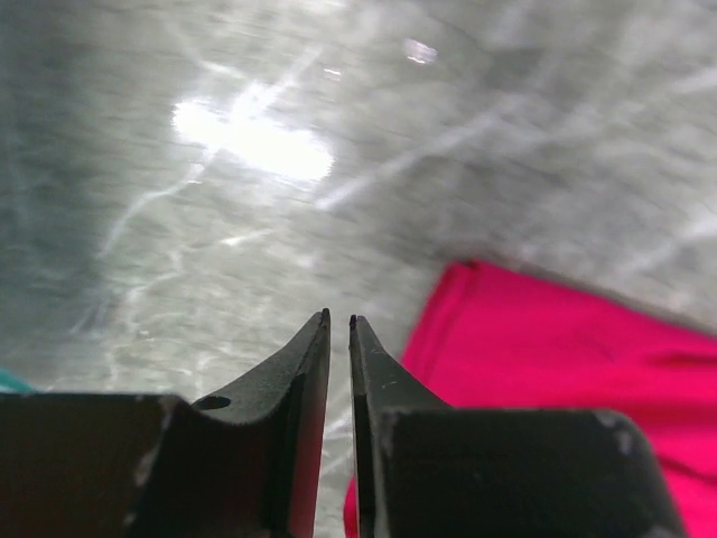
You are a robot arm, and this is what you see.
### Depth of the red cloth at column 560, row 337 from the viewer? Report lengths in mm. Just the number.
192

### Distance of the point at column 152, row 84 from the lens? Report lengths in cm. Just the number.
15.4

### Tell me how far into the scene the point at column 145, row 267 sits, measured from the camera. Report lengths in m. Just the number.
0.197

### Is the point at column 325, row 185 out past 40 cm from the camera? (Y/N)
N

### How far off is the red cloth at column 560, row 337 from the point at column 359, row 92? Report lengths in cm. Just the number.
13.4

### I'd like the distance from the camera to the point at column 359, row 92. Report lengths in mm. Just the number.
150

